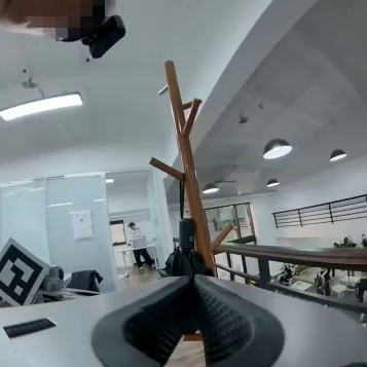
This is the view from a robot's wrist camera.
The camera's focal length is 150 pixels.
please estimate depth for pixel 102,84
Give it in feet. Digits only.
7.9
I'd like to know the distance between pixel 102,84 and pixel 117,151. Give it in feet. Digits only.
4.4
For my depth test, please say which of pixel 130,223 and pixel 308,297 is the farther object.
pixel 130,223
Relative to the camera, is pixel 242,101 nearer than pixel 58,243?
no
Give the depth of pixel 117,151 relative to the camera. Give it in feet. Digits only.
10.5
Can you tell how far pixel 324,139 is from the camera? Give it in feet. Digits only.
13.4
